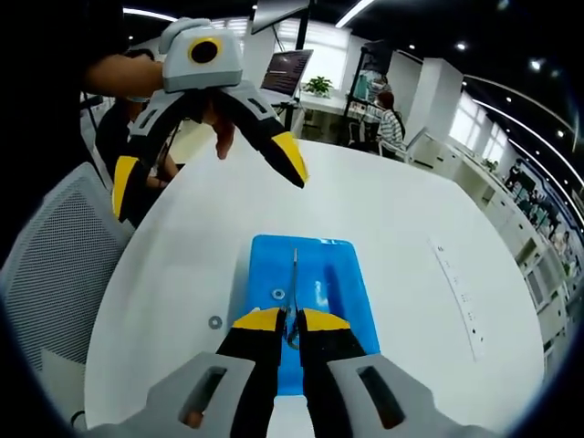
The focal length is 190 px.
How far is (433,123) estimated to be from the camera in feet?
8.967

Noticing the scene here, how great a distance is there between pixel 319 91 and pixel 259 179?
2.776 metres

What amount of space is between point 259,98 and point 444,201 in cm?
68.0

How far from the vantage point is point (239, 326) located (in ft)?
0.264

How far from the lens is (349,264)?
22.2cm

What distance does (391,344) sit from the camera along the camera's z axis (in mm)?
186

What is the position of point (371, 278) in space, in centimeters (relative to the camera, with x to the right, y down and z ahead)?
(11.7, 8.3, 26.3)

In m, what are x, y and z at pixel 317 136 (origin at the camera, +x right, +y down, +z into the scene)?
(0.369, -1.348, 2.768)

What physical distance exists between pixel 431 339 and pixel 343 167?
0.479m

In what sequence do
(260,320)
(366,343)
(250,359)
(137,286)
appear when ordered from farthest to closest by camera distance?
(137,286) → (366,343) → (260,320) → (250,359)

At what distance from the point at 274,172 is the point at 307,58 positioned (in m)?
0.528

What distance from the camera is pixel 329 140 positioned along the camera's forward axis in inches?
97.91

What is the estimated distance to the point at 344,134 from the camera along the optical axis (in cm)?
204.6

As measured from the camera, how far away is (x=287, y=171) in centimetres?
15.3

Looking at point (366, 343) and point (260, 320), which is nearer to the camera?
point (260, 320)

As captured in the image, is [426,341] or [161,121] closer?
[161,121]

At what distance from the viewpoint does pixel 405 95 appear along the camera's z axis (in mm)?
2961
